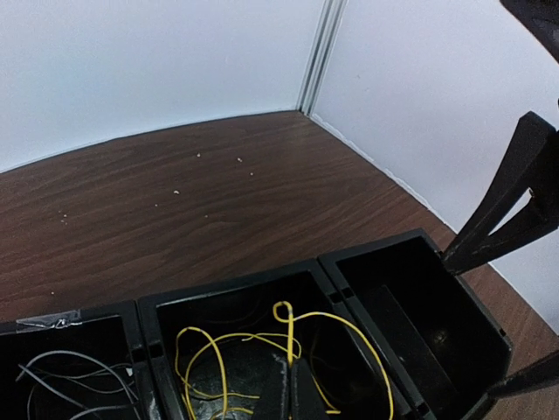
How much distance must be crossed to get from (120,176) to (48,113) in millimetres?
166

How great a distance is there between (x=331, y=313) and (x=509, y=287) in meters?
0.35

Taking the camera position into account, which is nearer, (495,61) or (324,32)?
(495,61)

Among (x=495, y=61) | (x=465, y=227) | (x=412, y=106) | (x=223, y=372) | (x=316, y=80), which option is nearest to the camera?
(x=465, y=227)

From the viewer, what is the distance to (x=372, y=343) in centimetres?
16.0

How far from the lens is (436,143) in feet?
1.46

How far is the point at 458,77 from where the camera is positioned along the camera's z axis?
37.5cm

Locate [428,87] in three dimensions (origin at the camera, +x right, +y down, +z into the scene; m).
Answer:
(0.238, -0.221, 0.421)

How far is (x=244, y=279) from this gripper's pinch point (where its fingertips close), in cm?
9.1

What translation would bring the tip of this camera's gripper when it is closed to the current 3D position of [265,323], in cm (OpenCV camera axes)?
(-1.7, 2.9, 12.8)

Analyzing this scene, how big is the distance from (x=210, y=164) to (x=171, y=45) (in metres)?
0.21

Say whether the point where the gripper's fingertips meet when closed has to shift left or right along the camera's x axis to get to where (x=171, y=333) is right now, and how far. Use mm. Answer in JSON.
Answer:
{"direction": "left", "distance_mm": 74}

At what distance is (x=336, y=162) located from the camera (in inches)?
18.34

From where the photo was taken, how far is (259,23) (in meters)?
0.44

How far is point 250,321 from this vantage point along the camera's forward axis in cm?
20.5

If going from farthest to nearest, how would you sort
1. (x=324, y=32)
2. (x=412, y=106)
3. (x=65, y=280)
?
(x=324, y=32) → (x=412, y=106) → (x=65, y=280)

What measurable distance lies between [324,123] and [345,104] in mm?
73

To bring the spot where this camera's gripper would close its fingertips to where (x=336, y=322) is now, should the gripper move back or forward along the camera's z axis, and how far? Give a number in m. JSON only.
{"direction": "forward", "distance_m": 0.081}

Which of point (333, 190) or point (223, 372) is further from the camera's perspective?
point (333, 190)

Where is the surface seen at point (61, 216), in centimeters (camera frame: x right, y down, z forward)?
(-25.2, -0.2, 26.2)

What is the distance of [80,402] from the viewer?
0.15m

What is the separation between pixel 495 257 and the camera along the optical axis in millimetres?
120

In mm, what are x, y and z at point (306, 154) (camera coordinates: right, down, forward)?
(31, -103, 464)

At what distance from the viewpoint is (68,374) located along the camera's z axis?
0.15 meters

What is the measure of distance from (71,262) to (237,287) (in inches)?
7.34

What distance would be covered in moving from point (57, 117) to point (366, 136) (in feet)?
1.79
